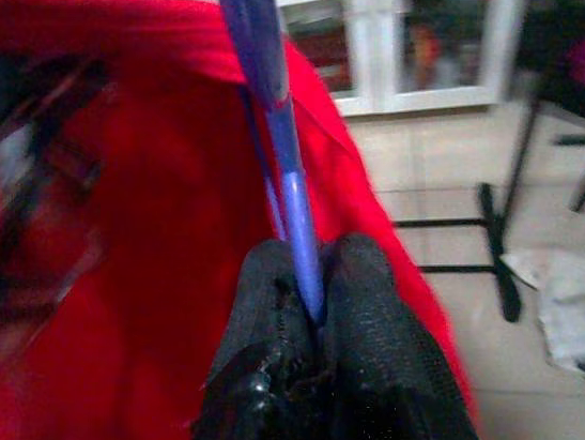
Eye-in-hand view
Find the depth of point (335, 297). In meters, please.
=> Around 0.07m.
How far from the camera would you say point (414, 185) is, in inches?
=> Around 43in.
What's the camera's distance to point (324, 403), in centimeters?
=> Around 6cm.
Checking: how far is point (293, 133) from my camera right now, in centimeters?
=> Around 8cm.
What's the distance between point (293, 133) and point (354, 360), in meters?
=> Around 0.04m.
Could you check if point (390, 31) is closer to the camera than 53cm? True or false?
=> False.
